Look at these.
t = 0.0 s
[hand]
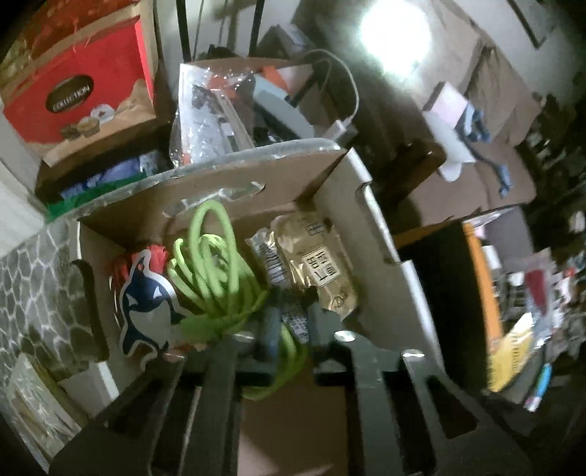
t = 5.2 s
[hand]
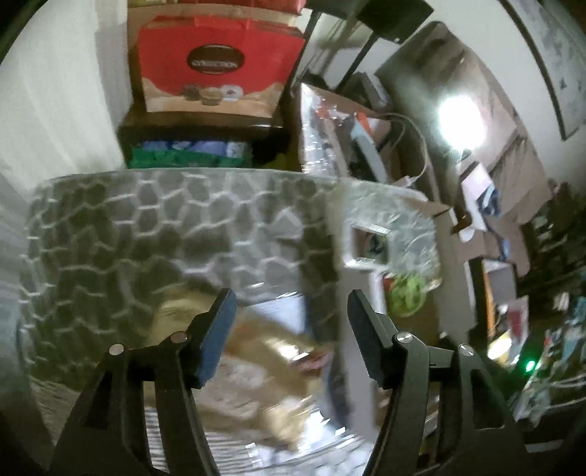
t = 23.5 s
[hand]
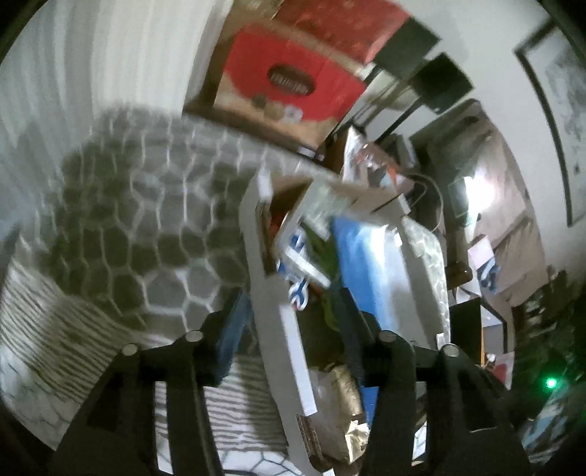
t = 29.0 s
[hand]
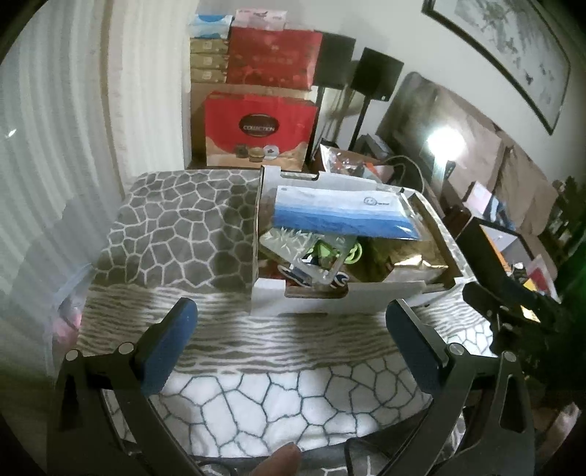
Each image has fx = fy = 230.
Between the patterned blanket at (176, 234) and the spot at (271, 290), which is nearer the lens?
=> the spot at (271, 290)
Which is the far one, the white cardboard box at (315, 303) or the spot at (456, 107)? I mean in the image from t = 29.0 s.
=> the spot at (456, 107)
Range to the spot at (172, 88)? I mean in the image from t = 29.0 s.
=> 0.378 meters
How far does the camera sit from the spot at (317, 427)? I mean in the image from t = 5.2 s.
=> 0.180 meters
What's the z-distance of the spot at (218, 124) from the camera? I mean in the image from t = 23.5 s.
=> 0.519 meters
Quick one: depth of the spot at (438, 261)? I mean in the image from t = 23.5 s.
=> 0.356 meters
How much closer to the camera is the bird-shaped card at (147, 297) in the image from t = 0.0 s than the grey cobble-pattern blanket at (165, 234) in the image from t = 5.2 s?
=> 0.081 meters
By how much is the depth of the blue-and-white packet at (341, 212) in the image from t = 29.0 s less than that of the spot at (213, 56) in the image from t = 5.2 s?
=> 0.054 meters
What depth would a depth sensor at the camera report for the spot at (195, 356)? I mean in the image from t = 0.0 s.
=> 0.067 meters
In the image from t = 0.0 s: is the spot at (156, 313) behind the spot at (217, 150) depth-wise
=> no
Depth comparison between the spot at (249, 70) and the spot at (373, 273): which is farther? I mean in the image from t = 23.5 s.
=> the spot at (249, 70)
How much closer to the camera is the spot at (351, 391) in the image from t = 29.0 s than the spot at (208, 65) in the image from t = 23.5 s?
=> 0.285 meters
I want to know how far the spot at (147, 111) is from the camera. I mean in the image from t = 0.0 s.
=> 0.350 meters
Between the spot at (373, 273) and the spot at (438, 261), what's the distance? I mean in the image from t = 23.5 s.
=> 0.275 meters
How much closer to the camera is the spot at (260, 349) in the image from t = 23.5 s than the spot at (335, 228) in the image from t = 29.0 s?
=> 0.064 meters
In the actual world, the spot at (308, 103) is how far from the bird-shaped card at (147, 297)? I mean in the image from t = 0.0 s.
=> 0.500 meters
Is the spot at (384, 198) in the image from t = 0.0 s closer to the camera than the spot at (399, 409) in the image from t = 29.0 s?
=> no
